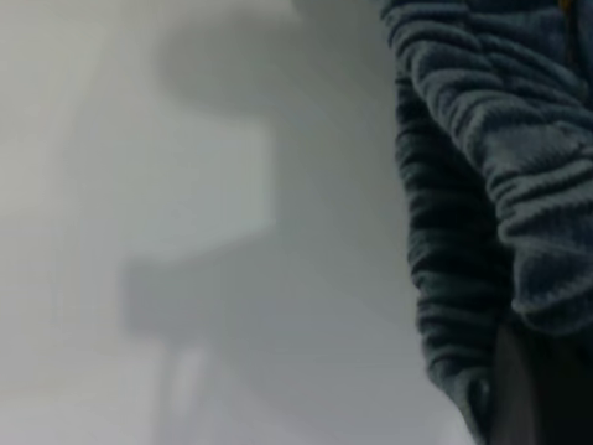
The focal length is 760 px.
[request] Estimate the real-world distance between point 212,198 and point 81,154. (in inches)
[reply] 1.8 inches
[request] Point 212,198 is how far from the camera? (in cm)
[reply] 24.8 centimetres
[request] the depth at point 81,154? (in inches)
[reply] 9.7 inches
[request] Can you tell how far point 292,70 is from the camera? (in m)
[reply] 0.243 metres
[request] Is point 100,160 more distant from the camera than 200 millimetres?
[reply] yes
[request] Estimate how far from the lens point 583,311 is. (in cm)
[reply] 11.3 centimetres
